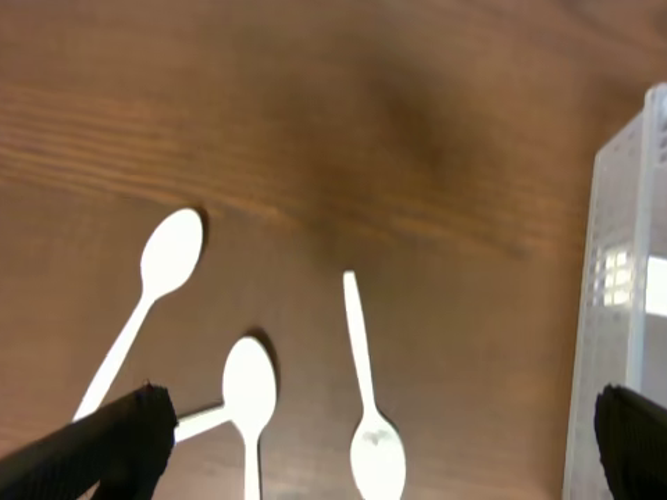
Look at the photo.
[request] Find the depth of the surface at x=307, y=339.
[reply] 335 mm
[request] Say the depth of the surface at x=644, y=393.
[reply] 322 mm
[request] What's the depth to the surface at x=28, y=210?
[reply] 355 mm
